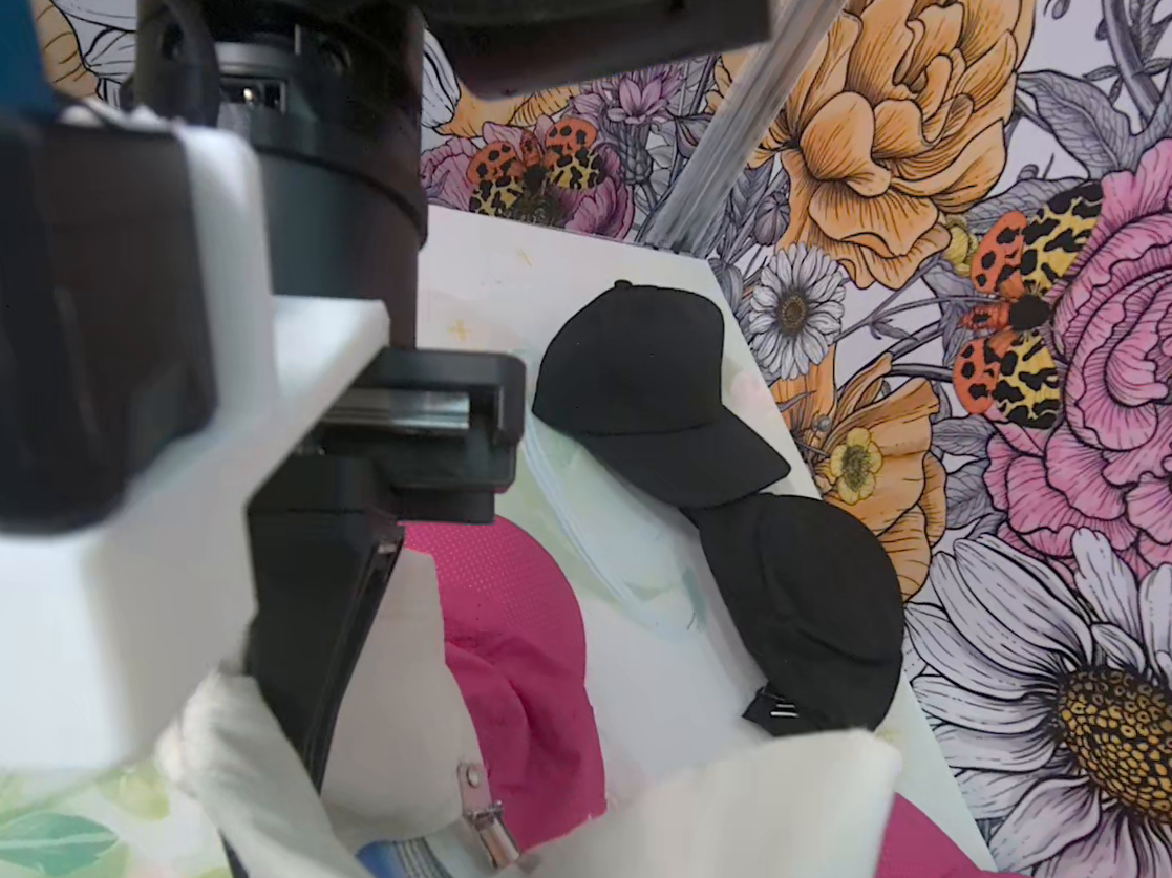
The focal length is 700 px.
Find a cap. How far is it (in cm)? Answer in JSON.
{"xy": [630, 383], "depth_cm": 55.0}
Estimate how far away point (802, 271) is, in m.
0.664
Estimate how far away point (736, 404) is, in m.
0.665
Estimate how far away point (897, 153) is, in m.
0.576
